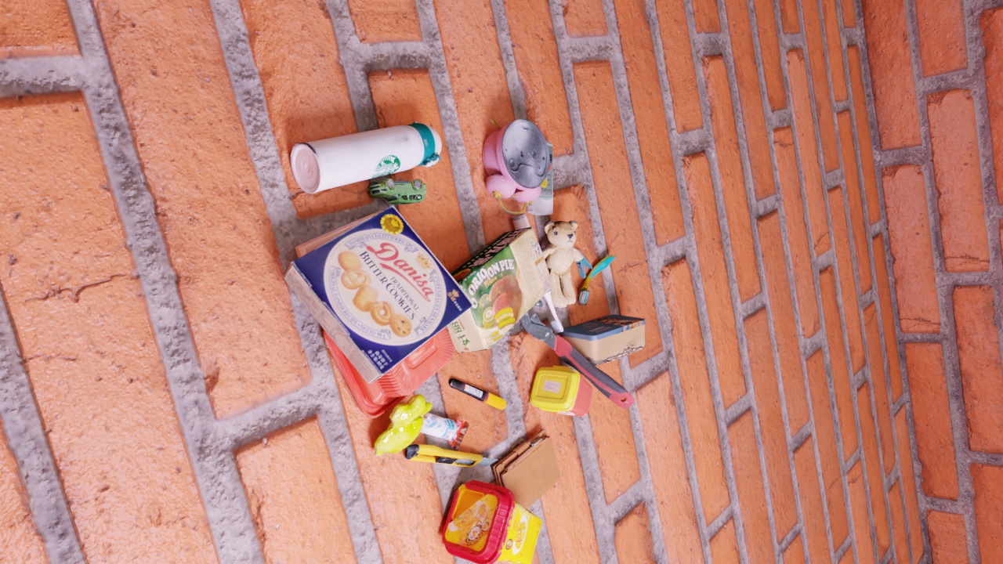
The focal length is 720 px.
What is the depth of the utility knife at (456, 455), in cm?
111.3
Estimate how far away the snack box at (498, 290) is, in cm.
114.0
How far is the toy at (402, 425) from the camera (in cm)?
102.3
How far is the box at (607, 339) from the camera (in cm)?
134.2
